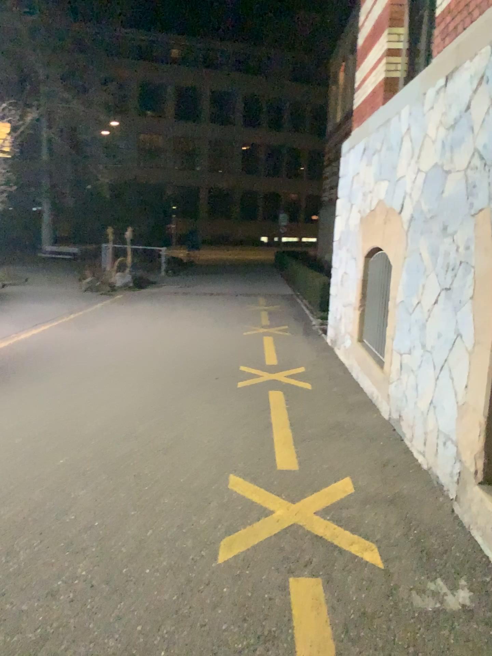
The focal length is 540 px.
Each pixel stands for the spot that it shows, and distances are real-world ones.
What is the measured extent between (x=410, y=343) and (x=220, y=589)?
255cm

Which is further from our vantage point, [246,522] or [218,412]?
[218,412]

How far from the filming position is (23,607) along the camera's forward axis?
2.27m

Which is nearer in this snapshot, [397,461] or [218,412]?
[397,461]

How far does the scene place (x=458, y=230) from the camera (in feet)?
10.5

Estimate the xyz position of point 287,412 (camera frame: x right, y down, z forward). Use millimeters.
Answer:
(372, 812, 4797)

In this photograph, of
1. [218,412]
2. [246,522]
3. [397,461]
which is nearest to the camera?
[246,522]

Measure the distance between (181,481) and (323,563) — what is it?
1.17m

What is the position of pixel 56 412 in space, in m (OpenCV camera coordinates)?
(-1.64, 0.80, 4.72)

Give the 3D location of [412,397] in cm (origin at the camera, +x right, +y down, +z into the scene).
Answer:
(128, 58, 415)

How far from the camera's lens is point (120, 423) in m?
4.50

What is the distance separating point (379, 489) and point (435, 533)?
0.54 metres

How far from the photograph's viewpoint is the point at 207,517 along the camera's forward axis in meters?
2.99

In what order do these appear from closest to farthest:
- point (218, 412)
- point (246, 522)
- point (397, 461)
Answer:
point (246, 522), point (397, 461), point (218, 412)

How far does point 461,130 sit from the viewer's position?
3.25 meters

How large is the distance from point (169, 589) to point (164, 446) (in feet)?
5.54

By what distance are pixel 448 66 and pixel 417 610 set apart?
10.6 ft

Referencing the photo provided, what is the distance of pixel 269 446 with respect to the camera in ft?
13.4

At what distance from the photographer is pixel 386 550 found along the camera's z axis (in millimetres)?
2701

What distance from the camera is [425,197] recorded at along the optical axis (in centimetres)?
388

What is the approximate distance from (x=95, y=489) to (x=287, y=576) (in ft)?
4.58

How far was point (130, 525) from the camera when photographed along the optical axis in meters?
2.91
